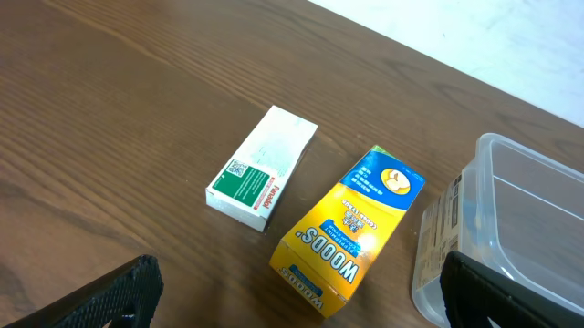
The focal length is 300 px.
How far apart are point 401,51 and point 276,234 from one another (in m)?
0.429

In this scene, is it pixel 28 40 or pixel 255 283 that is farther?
pixel 28 40

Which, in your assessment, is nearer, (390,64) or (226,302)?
(226,302)

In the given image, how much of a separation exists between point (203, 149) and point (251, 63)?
0.161 meters

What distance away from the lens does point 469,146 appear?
15.38 inches

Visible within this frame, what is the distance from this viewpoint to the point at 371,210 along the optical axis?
226 millimetres

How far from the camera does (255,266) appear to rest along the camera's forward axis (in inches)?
8.66

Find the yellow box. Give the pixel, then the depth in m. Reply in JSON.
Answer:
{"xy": [348, 230], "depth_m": 0.209}

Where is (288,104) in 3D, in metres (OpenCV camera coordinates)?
(-0.007, -0.071, 0.349)

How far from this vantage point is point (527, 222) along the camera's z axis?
0.236 metres

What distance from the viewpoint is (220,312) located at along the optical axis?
0.638ft

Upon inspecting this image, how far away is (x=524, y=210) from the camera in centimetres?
23.1

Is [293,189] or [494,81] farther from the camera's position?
[494,81]

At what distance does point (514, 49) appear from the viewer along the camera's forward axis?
48.3 centimetres

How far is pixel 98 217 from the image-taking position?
0.695ft

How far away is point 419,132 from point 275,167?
22.5cm

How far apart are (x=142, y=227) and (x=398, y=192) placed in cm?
20.0

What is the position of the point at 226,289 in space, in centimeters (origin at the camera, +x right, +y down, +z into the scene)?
(-4.7, 8.6, 20.5)
